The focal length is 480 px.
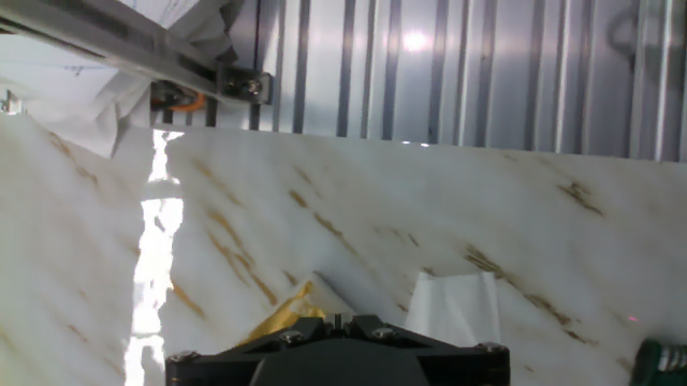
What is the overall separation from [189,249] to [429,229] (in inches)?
8.49

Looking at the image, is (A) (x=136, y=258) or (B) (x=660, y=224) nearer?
(B) (x=660, y=224)

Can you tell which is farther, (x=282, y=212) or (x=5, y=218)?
(x=5, y=218)

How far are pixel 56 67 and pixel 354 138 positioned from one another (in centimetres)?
25.9

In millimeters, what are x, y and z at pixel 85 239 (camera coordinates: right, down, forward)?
(-241, 47, 449)

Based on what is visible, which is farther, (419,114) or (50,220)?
(50,220)

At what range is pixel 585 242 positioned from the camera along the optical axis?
40.3 centimetres

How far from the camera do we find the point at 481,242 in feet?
1.35

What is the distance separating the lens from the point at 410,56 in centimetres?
41.6

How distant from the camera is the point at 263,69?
0.43 meters

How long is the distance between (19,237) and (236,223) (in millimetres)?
210

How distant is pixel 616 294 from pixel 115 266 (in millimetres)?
437

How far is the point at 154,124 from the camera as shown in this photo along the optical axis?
0.44m

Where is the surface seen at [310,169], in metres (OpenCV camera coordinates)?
(-0.032, -0.017, 0.426)

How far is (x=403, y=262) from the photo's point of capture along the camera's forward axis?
0.42m

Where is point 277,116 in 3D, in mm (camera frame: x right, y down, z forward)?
(-61, -64, 429)

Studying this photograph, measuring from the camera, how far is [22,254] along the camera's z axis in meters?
0.46

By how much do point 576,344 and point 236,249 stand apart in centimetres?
30.1

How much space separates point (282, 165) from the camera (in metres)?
0.43

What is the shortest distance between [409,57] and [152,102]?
0.757ft

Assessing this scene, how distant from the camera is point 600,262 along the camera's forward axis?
40.2 cm
